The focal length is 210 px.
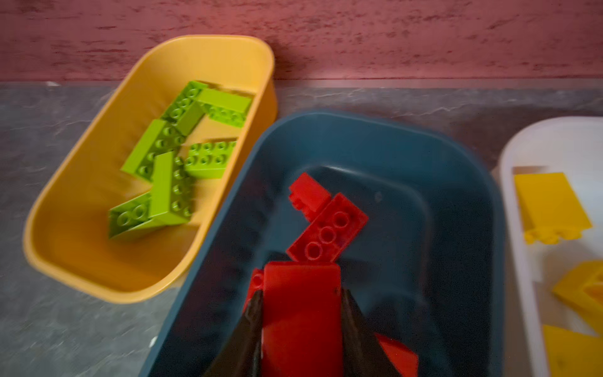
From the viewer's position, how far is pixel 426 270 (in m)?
0.17

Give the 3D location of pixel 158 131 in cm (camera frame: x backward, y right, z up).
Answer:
(-23.5, -15.4, 5.3)

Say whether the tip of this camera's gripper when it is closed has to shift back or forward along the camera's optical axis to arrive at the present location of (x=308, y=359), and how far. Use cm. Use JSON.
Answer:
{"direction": "back", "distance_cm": 1.8}

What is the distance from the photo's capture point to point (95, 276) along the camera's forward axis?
0.509 feet

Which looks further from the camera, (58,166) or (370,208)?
(58,166)

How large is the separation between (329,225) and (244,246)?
7.2cm

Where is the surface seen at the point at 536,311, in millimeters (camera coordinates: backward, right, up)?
(-100, 113, -57)

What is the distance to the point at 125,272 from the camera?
182mm

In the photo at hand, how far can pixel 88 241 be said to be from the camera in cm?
19.6

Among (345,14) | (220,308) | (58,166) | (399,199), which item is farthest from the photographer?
(58,166)

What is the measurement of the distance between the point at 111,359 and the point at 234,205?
17.4 cm

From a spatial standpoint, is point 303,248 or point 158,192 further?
point 158,192

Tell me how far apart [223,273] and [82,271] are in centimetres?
10.5

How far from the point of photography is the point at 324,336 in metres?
0.08

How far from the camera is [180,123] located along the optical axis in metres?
0.25

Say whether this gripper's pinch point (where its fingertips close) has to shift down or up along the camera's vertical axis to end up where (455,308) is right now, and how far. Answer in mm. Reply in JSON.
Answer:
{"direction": "down", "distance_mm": 21}

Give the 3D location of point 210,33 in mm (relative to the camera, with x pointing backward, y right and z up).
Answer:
(-268, -110, 177)

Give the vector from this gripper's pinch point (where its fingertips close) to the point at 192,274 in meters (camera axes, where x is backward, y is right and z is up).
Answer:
(-0.038, -0.065, -0.003)

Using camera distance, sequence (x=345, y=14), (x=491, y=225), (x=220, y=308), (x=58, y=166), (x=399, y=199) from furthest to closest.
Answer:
(x=58, y=166), (x=345, y=14), (x=399, y=199), (x=220, y=308), (x=491, y=225)

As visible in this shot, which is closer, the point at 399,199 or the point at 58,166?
the point at 399,199

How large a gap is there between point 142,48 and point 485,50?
44.2 centimetres

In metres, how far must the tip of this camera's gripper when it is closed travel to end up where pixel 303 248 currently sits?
0.08

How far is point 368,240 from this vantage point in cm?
18.4

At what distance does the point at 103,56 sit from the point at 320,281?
463 millimetres

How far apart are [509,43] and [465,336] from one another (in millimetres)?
274

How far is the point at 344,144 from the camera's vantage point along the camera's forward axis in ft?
0.61

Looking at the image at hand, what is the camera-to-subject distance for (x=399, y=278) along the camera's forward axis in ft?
0.55
